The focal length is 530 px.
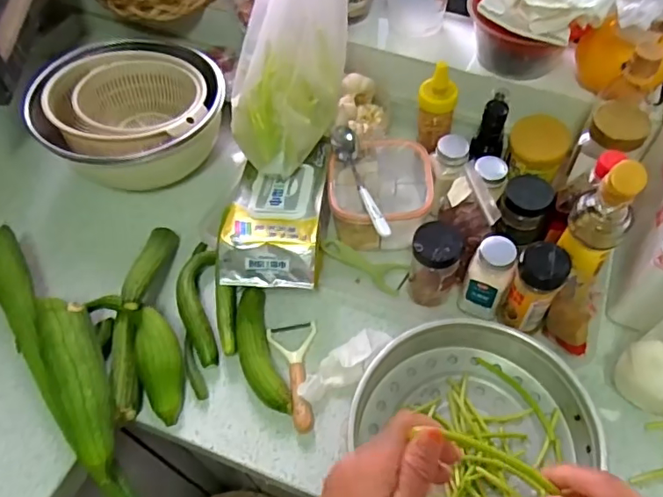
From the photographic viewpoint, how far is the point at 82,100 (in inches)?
29.84

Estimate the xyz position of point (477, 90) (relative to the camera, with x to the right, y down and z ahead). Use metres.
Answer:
(0.225, -0.240, 0.804)

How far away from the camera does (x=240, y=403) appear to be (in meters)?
0.631

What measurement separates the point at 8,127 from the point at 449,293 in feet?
2.429

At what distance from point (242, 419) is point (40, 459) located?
0.215 metres

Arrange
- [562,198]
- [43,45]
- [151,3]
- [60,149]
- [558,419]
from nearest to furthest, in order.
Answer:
1. [558,419]
2. [562,198]
3. [60,149]
4. [151,3]
5. [43,45]

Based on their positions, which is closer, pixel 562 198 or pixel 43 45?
pixel 562 198

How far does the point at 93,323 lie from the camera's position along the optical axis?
0.666 m

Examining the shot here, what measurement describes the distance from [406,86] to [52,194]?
571 millimetres

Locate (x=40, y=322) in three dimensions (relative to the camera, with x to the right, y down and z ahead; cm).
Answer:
(-32.5, 8.5, 62.6)

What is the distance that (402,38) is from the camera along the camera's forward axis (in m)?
0.850

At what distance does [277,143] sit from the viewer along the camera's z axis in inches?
25.42

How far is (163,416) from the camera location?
1.975 feet

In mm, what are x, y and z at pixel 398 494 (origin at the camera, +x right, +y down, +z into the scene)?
(38, 139, 294)

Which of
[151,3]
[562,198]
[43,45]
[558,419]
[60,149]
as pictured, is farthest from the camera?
[43,45]

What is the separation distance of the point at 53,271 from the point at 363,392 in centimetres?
46.0

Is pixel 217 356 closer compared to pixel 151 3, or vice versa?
pixel 217 356

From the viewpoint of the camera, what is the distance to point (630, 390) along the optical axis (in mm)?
576

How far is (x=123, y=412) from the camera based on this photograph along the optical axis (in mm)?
605

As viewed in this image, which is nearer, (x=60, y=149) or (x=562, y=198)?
(x=562, y=198)

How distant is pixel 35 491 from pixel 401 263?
0.491 m

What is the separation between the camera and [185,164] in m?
0.860

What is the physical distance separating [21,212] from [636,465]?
87.7 centimetres
